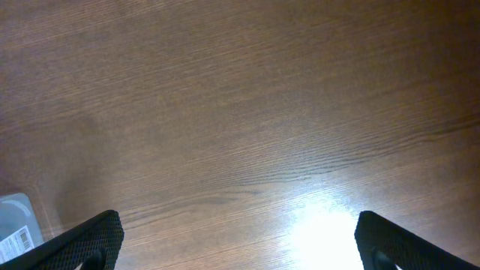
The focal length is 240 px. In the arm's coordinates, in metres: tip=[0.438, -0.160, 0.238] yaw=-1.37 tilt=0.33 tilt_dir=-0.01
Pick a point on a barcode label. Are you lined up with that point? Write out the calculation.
Barcode label: pixel (17, 244)
Where the gripper would land: (225, 140)
Error right in the picture: about -0.259 m
Error up in the picture: about -0.122 m
Picture right, in the arm's axes = (cos(yaw), sin(yaw)) = (cos(-1.37), sin(-1.37)) = (0.199, -0.980)
Picture up, in the arm's axes = (-sin(yaw), cos(yaw)) = (0.980, 0.199)
Move = error right * picture right + error up * picture up = -0.259 * (0.199, -0.980) + (-0.122) * (0.980, 0.199) = (-0.171, 0.230) m
Goal = tip + move = (0.438, -0.160) + (-0.171, 0.230) = (0.267, 0.070) m
Distance to move = sqrt((-0.171)^2 + 0.230^2) = 0.287 m
Lined up (within 0.02 m)? 0.287 >= 0.02, so no
